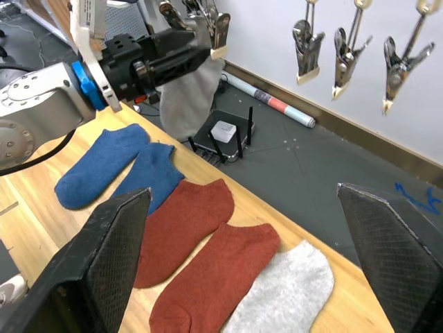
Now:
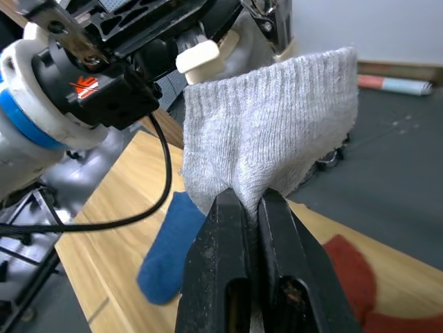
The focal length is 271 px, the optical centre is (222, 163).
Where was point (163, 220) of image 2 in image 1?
[88, 149]
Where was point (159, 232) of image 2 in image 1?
[83, 157]
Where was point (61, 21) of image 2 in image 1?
moved
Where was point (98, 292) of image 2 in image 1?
[8, 197]
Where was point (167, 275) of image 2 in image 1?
[85, 187]
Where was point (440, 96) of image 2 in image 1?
[318, 131]
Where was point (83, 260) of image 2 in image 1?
out of view
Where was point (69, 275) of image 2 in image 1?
out of view
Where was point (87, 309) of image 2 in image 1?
out of view
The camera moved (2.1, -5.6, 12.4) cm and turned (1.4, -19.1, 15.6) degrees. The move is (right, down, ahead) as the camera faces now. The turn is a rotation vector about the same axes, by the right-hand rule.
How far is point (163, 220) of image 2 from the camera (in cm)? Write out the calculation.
Same point in image 1: (88, 149)
Lens distortion: small
With the camera's turn undone = (88, 149) rotated by (-1.4, 19.1, -15.6) degrees = (189, 178)
Shift in y = 178 − 220 = -42 px
Pixels from centre = 178 − 163 = 15 px
Depth = (focal length × move down − pixels from centre × move ahead) ÷ shift = (271 × (-5.6) − 15 × 12.4) ÷ (-42) = (-1517.6 − 186) ÷ (-42) = -1703.6 ÷ (-42) = 40.6 cm
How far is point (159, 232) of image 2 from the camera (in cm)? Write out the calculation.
Same point in image 1: (83, 157)
Lens distortion: small
With the camera's turn undone = (83, 157) rotated by (-1.4, 19.1, -15.6) degrees = (186, 186)
Shift in y = 186 − 232 = -46 px
Pixels from centre = 186 − 163 = 23 px
Depth = (focal length × move down − pixels from centre × move ahead) ÷ shift = (271 × (-5.6) − 23 × 12.4) ÷ (-46) = (-1517.6 − 285.2) ÷ (-46) = -1802.8 ÷ (-46) = 39.2 cm
